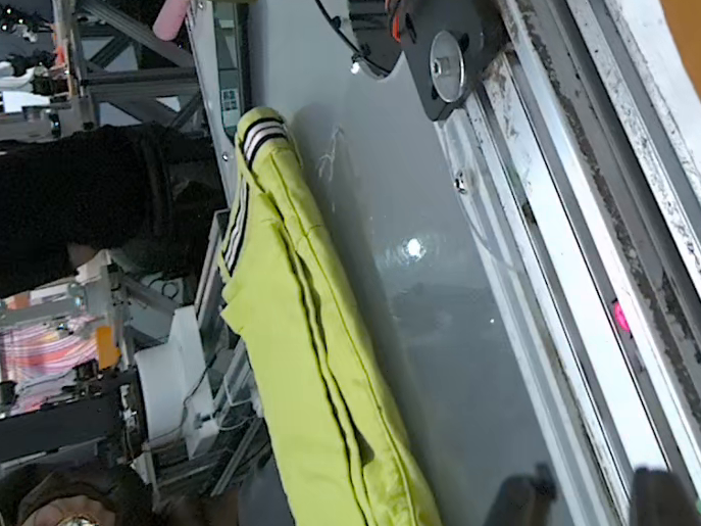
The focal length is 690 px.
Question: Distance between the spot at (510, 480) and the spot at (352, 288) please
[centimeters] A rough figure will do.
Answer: Roughly 40 cm in a straight line.

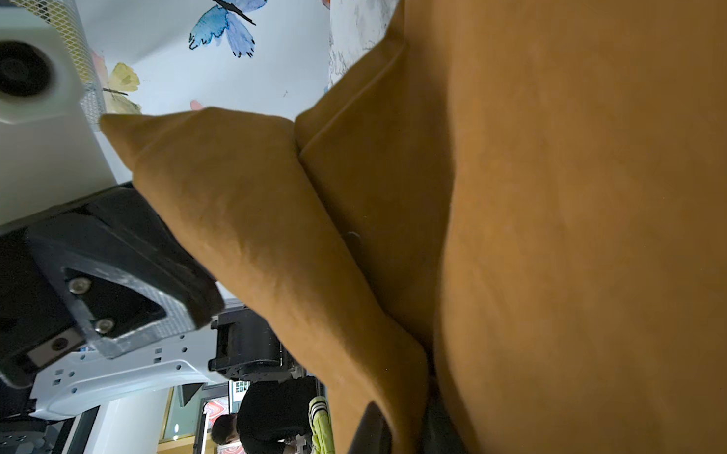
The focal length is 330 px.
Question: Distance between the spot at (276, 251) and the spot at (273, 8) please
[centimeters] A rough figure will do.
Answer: Roughly 54 cm in a straight line.

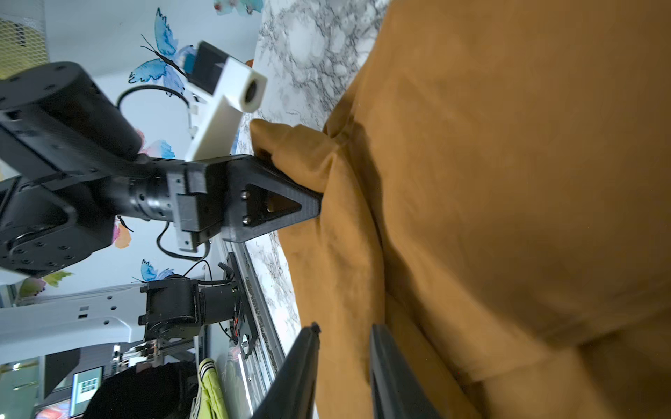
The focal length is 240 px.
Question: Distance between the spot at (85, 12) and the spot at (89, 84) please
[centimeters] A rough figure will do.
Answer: Roughly 43 cm in a straight line.

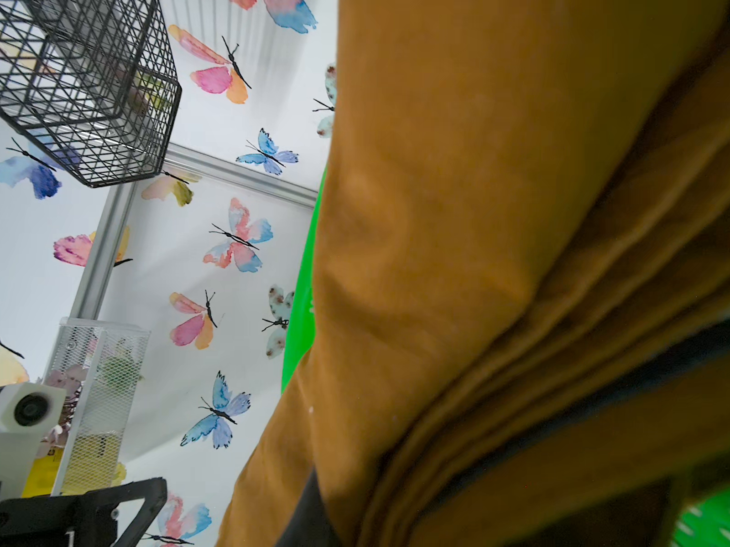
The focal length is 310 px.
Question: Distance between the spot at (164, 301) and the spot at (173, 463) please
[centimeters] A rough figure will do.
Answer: Roughly 30 cm in a straight line.

